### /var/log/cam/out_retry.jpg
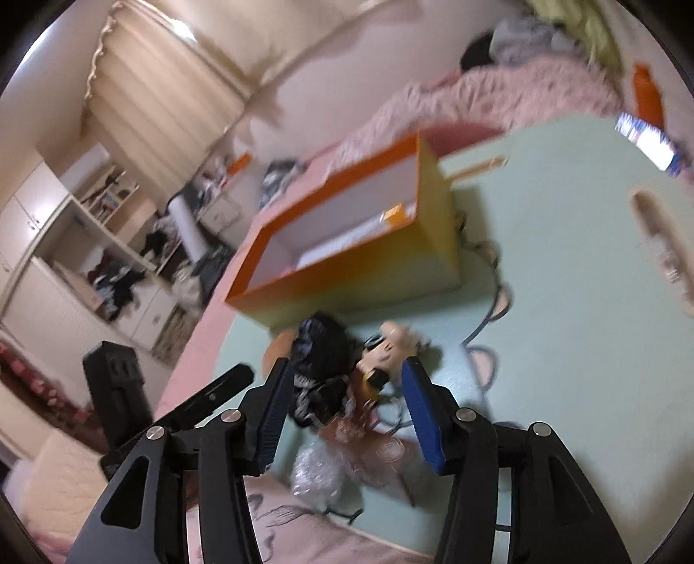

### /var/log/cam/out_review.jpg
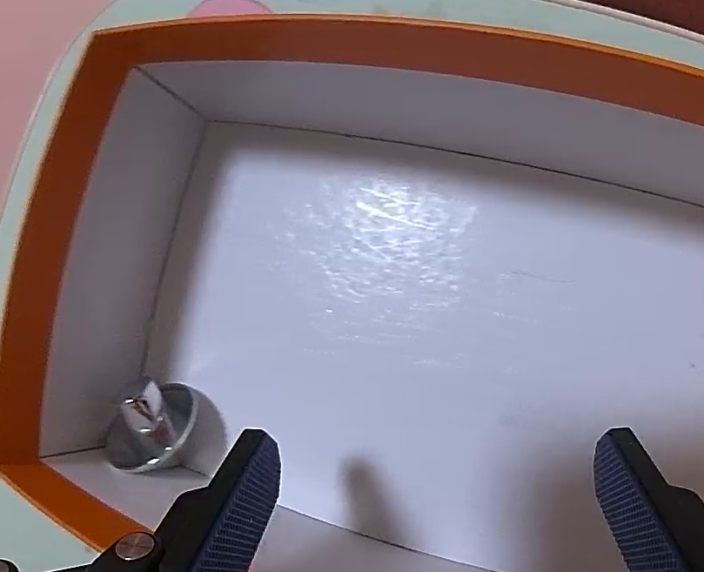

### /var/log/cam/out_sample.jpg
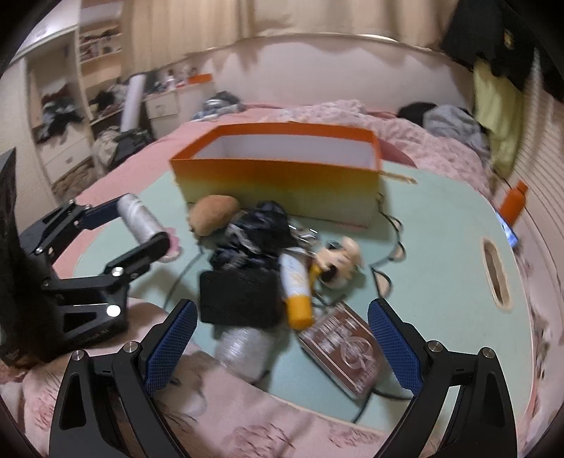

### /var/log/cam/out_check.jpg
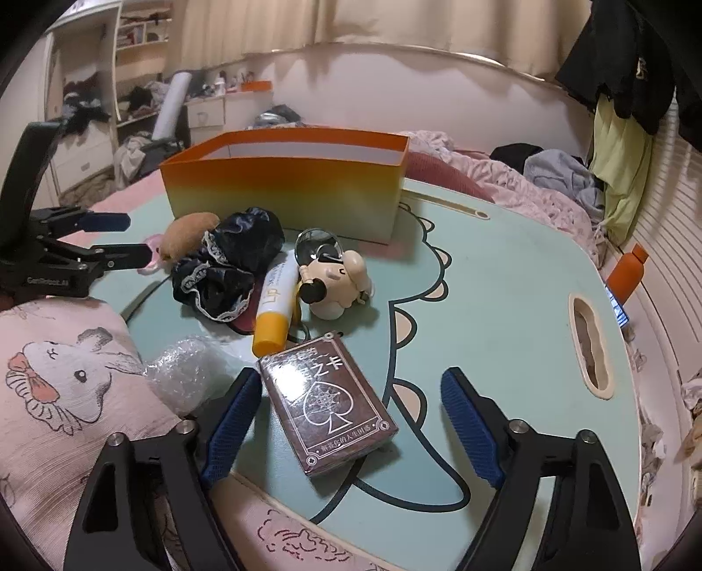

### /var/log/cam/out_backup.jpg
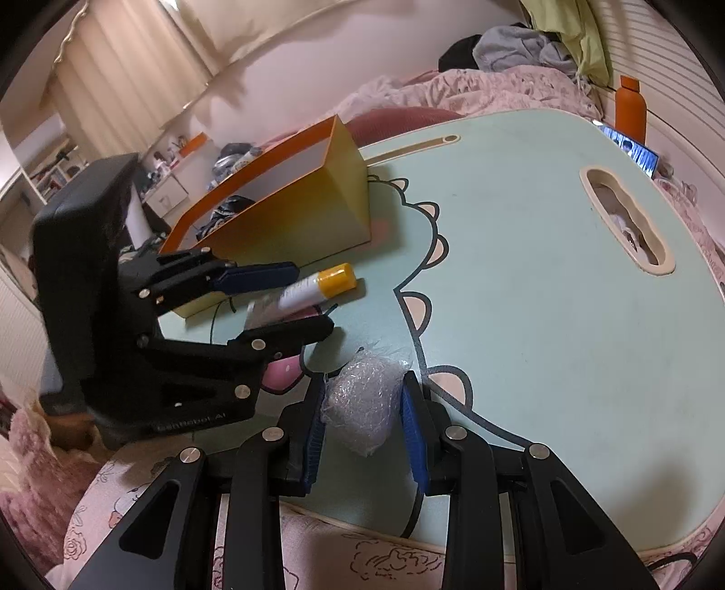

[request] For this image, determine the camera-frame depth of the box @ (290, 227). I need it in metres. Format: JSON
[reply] {"answer_m": 0.183}
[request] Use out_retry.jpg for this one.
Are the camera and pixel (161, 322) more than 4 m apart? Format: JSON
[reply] {"answer": false}
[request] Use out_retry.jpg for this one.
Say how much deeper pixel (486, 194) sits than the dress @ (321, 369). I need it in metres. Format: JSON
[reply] {"answer_m": 0.035}
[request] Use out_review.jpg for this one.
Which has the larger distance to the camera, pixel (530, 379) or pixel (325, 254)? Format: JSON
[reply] {"answer": "pixel (325, 254)"}
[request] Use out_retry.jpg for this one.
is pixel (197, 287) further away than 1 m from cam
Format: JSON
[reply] {"answer": true}
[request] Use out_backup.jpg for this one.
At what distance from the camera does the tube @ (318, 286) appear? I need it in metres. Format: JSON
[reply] {"answer_m": 0.173}
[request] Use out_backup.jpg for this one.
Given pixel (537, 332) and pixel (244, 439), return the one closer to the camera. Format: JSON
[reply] {"answer": "pixel (537, 332)"}
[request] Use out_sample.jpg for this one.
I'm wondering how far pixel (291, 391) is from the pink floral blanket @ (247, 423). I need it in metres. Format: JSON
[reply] {"answer_m": 0.043}
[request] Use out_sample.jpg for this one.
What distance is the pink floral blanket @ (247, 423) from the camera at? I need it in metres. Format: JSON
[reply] {"answer_m": 0.082}
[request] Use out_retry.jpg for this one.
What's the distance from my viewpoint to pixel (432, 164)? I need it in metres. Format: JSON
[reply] {"answer_m": 0.218}
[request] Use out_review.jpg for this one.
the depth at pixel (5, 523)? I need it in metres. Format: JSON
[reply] {"answer_m": 0.219}
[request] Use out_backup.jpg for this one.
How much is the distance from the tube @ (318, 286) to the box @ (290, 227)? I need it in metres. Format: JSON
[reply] {"answer_m": 0.048}
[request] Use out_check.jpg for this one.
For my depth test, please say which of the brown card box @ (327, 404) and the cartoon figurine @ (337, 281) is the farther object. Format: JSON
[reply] {"answer": "cartoon figurine"}
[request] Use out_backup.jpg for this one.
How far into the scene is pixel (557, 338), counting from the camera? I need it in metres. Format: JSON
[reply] {"answer_m": 0.107}
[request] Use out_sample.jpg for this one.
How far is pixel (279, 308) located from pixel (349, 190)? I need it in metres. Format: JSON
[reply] {"answer_m": 0.121}
